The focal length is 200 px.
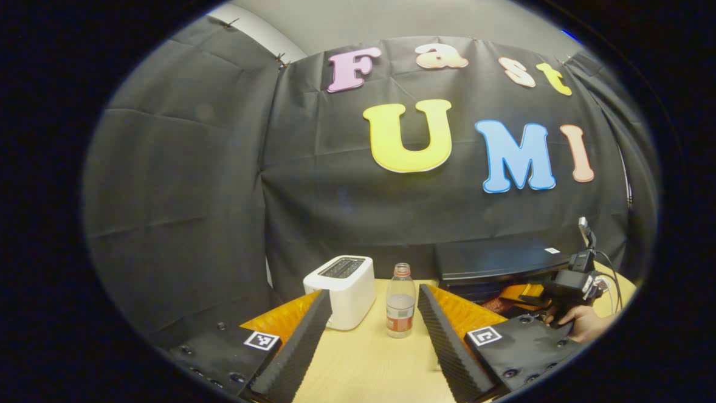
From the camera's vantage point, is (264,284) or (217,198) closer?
(217,198)

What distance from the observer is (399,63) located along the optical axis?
0.667 metres

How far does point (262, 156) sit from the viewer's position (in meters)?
0.814

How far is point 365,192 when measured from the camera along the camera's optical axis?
2.349 feet

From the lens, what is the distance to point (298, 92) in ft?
2.655

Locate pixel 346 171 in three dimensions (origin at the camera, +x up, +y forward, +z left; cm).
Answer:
(12.9, 73.3, 4.6)

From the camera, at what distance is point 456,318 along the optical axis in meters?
0.083

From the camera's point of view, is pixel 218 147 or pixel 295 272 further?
pixel 295 272

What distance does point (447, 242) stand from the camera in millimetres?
638

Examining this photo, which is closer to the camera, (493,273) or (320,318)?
(320,318)

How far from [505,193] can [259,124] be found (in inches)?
43.18

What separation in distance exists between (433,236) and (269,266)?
77.3 cm

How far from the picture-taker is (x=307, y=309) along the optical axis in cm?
10.9

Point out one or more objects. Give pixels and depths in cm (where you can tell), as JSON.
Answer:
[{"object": "wooden table", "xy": [368, 369]}, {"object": "oven", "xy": [496, 261], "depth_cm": 33.8}, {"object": "clear bottle", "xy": [399, 309]}, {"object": "white toaster", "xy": [340, 290], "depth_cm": 38.1}]

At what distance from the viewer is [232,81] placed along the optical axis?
23.92 inches

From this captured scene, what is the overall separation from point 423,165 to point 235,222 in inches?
29.15

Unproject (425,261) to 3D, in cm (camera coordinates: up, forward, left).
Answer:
(-25.3, 66.5, -24.9)

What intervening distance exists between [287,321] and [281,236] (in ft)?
2.572
